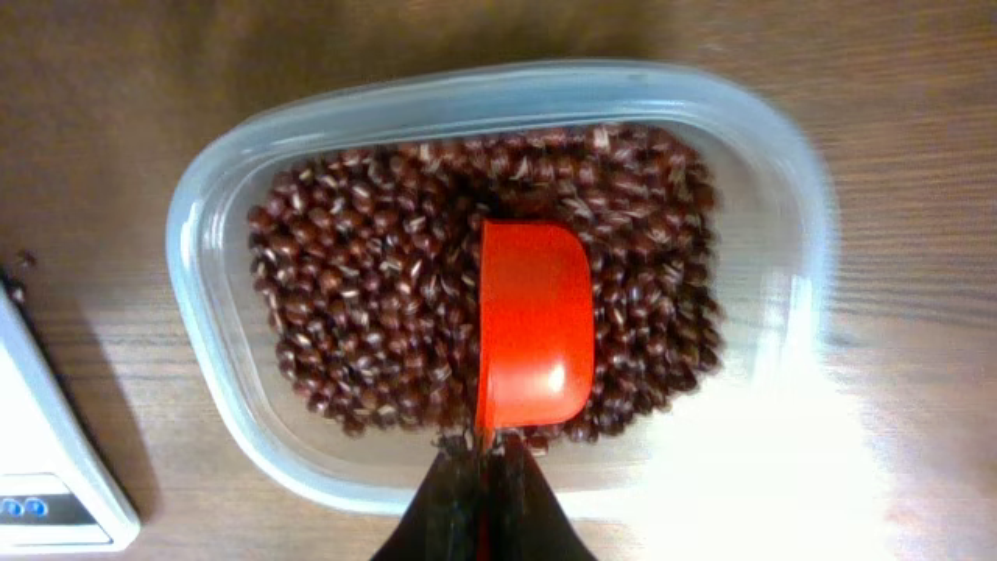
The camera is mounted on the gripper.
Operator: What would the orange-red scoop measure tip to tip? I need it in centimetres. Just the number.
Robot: 5.1
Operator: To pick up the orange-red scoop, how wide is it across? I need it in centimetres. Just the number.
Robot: 2.8
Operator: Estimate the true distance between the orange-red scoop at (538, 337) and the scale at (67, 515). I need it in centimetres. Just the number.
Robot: 28.1
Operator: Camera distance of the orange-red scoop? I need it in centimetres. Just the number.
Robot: 12.3
